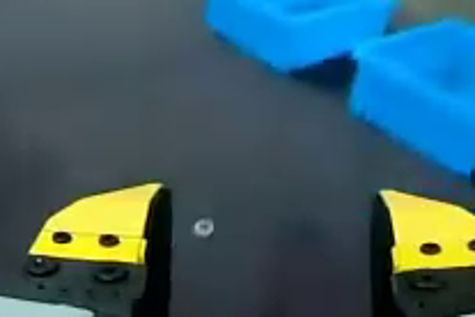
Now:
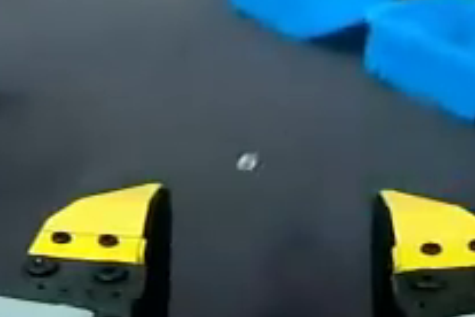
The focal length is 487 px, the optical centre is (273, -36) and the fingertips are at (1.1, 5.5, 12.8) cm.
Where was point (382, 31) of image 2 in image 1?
[369, 69]
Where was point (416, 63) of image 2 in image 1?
[405, 109]
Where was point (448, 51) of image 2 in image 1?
[441, 97]
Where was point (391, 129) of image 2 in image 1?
[380, 171]
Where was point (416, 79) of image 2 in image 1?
[405, 127]
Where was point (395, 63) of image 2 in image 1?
[383, 106]
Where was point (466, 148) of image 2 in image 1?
[461, 194]
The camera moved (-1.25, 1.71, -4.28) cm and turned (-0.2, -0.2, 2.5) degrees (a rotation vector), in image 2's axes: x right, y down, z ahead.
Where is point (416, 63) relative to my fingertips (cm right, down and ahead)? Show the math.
In image 1: (405, 109)
Lens distortion: too large to triangulate
Depth by eye: about 35.8 cm
Right of the camera: about 11.0 cm
Down from the camera: about 7.6 cm
Offset = (right, down, depth) - fingertips = (11.0, 7.6, 35.8) - (1.1, 5.5, 12.8) = (9.9, 2.1, 23.0) cm
Between the fingers? no
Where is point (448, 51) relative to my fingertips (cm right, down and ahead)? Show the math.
In image 1: (441, 97)
Lens distortion: too large to triangulate
Depth by eye: about 33.3 cm
Right of the camera: about 12.7 cm
Down from the camera: about 6.3 cm
Offset = (right, down, depth) - fingertips = (12.7, 6.3, 33.3) - (1.1, 5.5, 12.8) = (11.6, 0.8, 20.5) cm
Between the fingers? no
